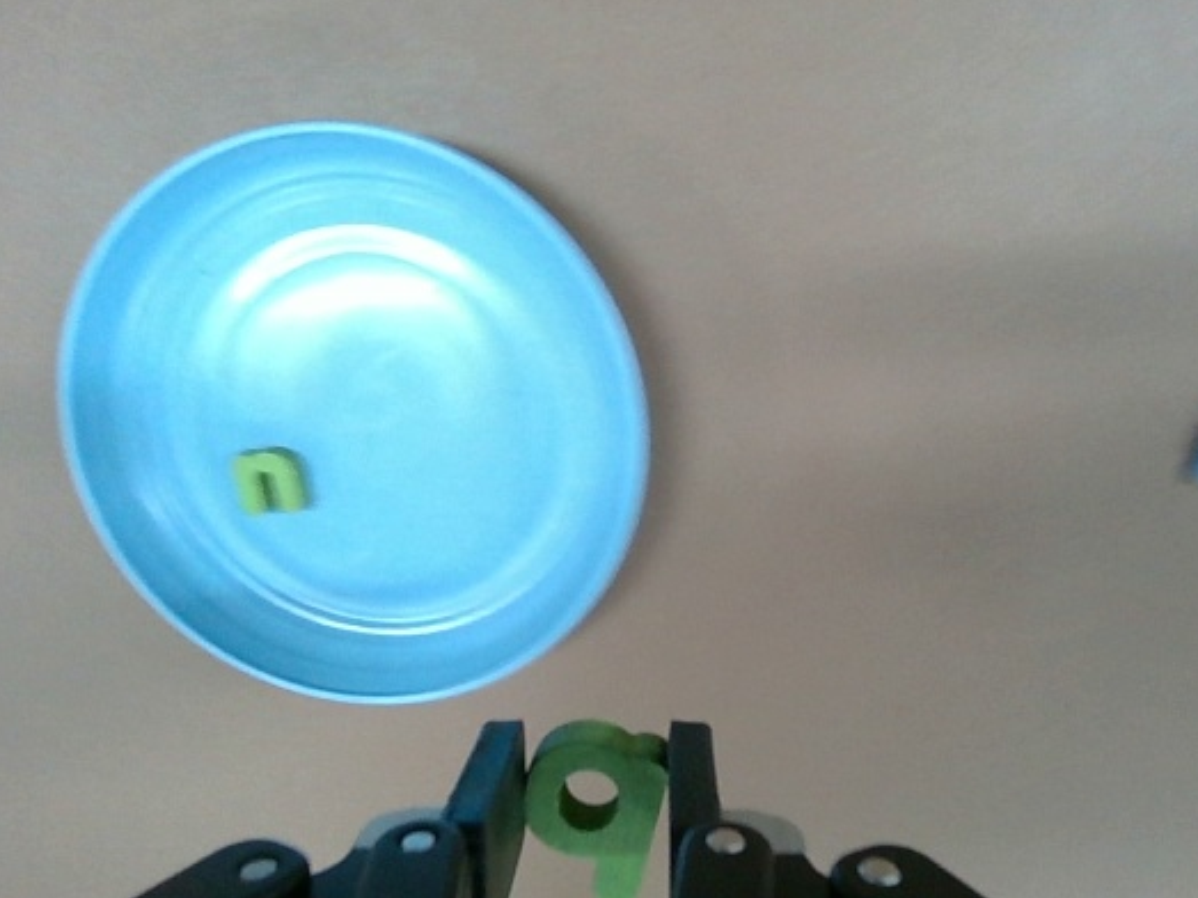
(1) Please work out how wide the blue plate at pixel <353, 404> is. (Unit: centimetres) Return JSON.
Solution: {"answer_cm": 19.6}
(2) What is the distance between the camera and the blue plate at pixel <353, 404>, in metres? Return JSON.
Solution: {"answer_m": 0.315}
